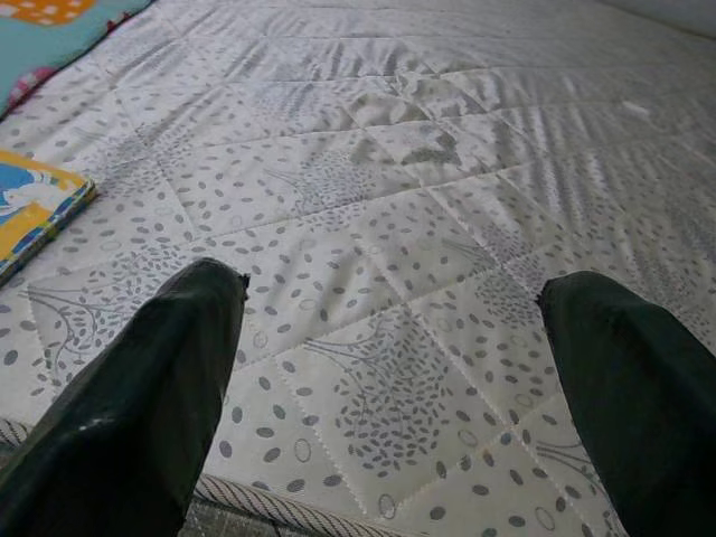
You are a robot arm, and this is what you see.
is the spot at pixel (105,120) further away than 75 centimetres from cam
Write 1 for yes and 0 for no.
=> 0
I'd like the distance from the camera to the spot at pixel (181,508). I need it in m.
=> 0.072 metres
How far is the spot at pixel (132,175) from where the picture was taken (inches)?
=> 13.1 inches
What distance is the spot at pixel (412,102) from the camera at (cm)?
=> 52.0 centimetres
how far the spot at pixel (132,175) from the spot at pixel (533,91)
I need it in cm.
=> 54.1 centimetres
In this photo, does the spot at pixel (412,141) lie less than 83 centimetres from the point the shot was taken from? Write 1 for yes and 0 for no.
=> 1
